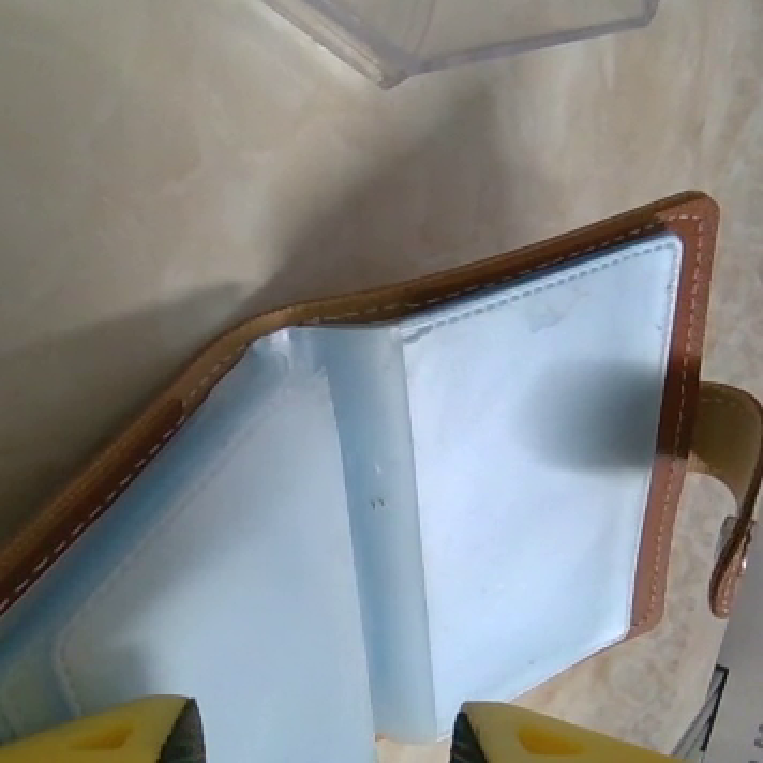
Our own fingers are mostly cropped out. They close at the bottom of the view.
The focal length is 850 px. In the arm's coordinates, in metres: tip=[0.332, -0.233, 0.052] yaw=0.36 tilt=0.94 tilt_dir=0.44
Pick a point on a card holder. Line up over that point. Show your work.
Card holder: pixel (528, 446)
Spot straight below the gripper: (173, 658)
Offset right in the picture ≈ 0.062 m
Offset up in the picture ≈ 0.013 m
Picture right, in the arm's axes = (cos(yaw), sin(yaw)) = (cos(0.36), sin(0.36)) = (0.936, 0.352)
Picture up, in the arm's axes = (-sin(yaw), cos(yaw)) = (-0.352, 0.936)
Move = offset right × picture right + offset up × picture up = 0.062 × (0.936, 0.352) + 0.013 × (-0.352, 0.936) = (0.053, 0.034) m
Goal = tip + move = (0.332, -0.233) + (0.053, 0.034) = (0.385, -0.199) m
Length of the move = √(0.053² + 0.034²) = 0.063 m
Lined up to begin with (within 0.02 m)? 0.063 ≥ 0.02, so no
